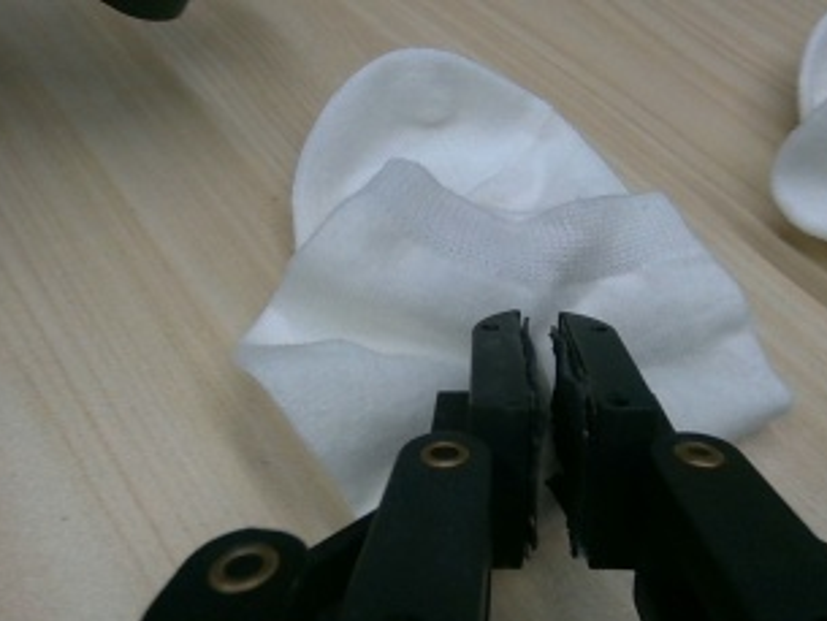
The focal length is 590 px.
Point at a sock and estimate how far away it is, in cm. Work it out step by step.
Location: (421, 261)
Edges: (243, 363), (719, 267)
Size in the image = sqrt((719 - 243)^2 + (363 - 267)^2) = 486 px
True size: about 7.8 cm
Depth = focal length * true size / size in the image = 590 * 7.8 / 486 = 9.5 cm
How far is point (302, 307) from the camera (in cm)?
9.5
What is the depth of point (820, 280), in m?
0.14
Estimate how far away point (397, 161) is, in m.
0.10
